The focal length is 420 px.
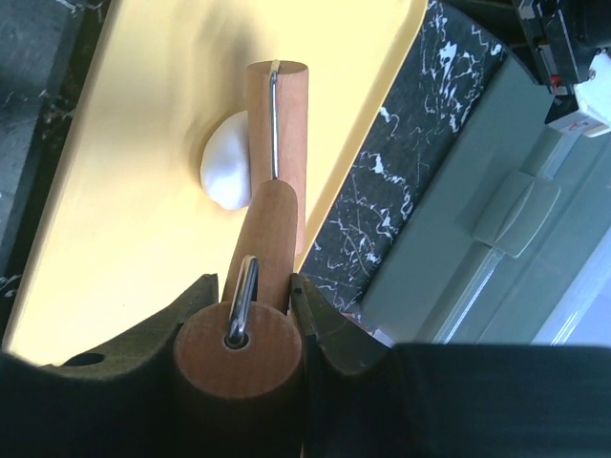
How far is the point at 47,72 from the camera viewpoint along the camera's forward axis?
5.83 inches

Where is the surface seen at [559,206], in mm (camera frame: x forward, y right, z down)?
(481, 282, -25)

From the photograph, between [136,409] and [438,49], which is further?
[438,49]

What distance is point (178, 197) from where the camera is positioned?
22.5 centimetres

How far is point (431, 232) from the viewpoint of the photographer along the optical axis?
0.531m

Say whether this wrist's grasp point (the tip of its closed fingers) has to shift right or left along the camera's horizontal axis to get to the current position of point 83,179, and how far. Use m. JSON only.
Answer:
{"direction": "left", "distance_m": 0.079}

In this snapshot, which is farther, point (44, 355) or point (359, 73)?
point (359, 73)

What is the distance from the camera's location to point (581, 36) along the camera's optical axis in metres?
0.254

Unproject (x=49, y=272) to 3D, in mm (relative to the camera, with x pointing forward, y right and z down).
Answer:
(184, -120, 20)

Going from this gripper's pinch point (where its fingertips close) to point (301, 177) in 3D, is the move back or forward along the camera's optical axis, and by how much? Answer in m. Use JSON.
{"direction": "forward", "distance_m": 0.058}

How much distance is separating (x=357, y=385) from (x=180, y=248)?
0.218 metres

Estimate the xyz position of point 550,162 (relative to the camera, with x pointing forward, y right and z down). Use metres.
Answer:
(0.474, 0.268, -0.073)

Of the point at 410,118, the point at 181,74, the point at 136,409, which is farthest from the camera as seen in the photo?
the point at 410,118

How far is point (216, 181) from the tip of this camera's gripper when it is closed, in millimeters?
84

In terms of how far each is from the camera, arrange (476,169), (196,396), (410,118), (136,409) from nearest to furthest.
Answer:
(136,409)
(196,396)
(410,118)
(476,169)

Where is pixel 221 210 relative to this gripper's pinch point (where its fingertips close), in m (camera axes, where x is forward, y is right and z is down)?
(0.109, -0.034, -0.031)

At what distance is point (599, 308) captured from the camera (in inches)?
24.57

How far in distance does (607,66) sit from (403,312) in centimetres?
32.7

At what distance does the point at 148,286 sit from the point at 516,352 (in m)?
0.234

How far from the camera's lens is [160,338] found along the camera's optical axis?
3.28 inches

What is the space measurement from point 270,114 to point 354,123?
154mm

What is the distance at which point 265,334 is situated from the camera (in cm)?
8.7

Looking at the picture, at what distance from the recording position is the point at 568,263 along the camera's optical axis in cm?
47.5

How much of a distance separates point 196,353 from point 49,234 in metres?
0.132

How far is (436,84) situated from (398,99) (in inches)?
2.82

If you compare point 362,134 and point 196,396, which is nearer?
point 196,396

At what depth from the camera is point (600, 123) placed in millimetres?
306
